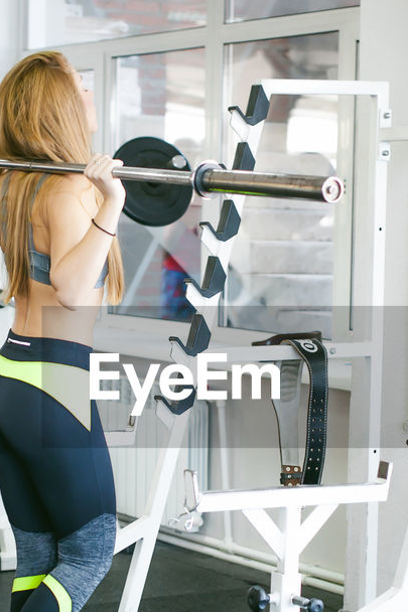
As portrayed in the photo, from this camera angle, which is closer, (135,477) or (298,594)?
(298,594)

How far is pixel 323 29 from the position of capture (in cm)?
487

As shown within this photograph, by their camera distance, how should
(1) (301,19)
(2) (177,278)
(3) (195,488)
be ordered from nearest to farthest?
(3) (195,488)
(1) (301,19)
(2) (177,278)

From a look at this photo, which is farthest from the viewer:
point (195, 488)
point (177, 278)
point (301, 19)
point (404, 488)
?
point (177, 278)

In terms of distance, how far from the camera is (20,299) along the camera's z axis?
2.69 metres

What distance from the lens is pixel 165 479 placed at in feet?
11.0

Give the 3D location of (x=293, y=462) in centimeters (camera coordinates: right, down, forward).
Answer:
(23, 40, 328)

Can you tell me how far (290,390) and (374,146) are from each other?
73 cm

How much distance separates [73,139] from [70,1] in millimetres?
3900

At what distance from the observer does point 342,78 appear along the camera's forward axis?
15.7 feet

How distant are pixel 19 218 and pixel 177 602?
6.70ft

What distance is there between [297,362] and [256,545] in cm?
175

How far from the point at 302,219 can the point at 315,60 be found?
0.62 m

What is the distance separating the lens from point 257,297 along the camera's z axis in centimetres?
538

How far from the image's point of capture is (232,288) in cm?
545

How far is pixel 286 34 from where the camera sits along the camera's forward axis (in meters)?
5.00

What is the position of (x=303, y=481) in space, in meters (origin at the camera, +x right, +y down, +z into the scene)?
(0.25, 0.44, 3.25)

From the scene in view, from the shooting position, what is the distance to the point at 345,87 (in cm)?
341

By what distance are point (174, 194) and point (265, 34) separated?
1.72m

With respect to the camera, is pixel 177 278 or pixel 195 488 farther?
pixel 177 278

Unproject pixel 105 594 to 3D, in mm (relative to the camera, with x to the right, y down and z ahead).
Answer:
(-337, 987, 4407)

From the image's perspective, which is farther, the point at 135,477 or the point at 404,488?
the point at 135,477

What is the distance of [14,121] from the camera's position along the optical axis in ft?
8.64
